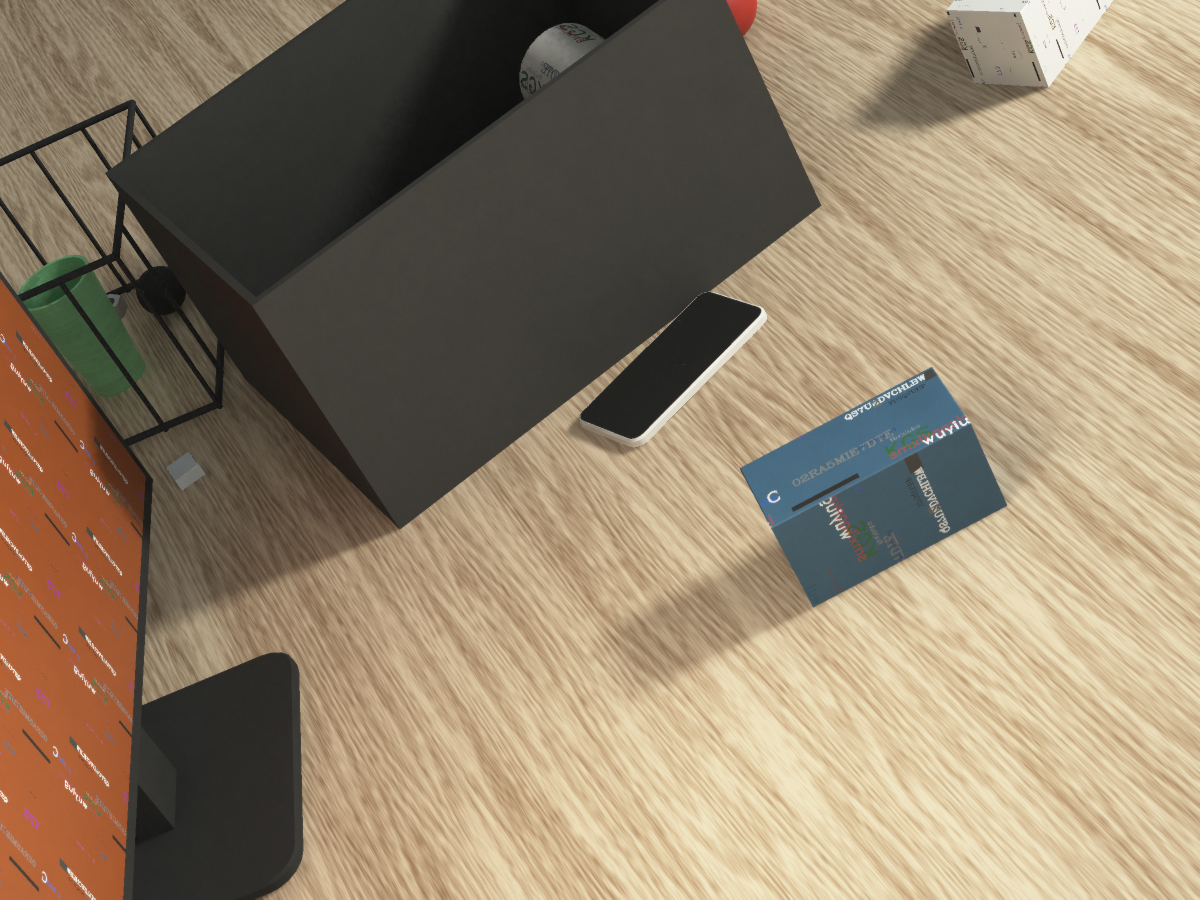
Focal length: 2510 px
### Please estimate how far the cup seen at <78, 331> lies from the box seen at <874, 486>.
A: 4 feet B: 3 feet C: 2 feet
B: 3 feet

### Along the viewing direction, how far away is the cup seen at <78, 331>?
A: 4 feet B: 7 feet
B: 7 feet

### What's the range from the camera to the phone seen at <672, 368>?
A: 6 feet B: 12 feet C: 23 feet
A: 6 feet

